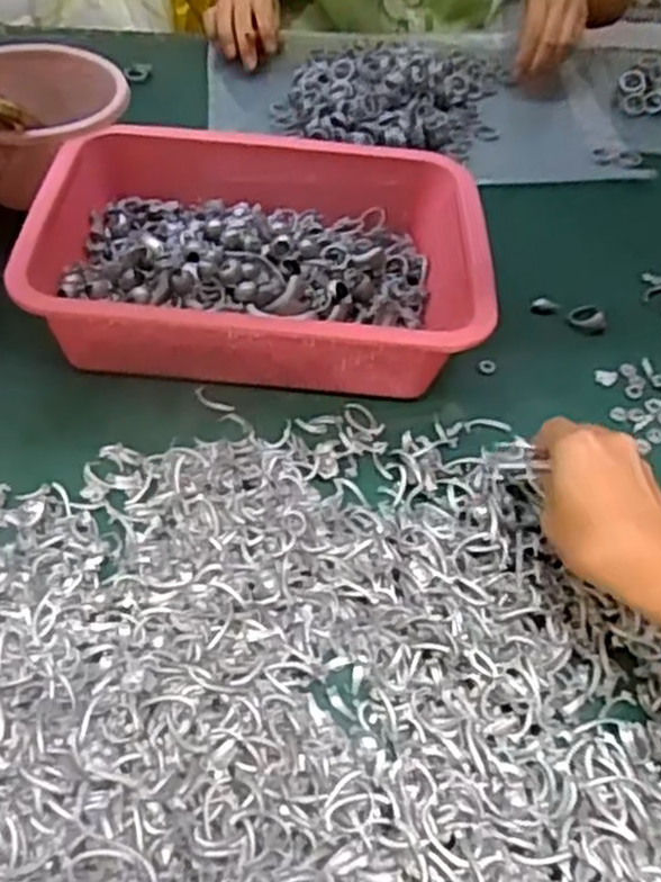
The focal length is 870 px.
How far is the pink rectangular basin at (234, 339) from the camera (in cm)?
62.4
